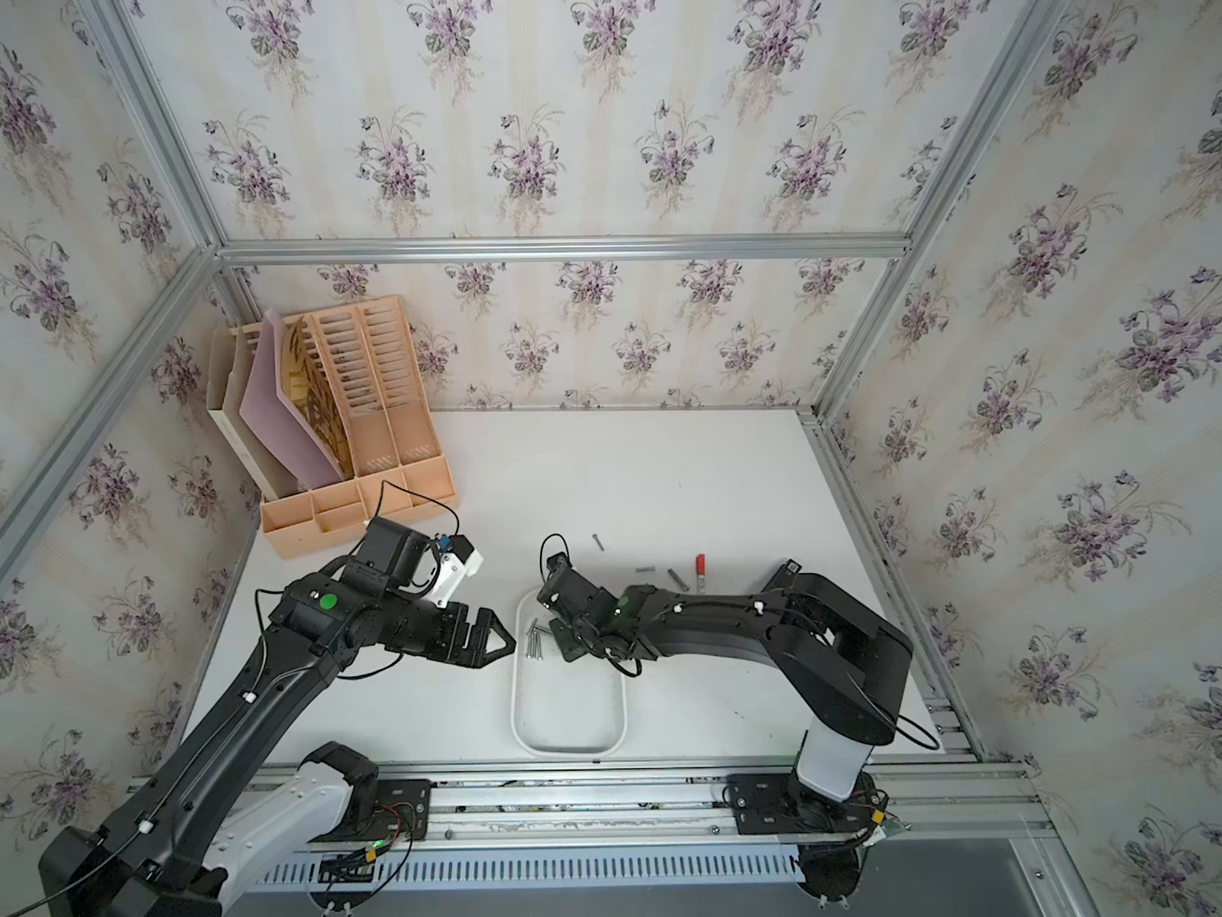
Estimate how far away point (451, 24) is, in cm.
75.5
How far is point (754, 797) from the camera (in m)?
0.753
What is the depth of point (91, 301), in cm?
71.4
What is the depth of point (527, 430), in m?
1.237
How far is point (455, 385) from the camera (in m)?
1.227
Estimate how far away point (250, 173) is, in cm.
88.8
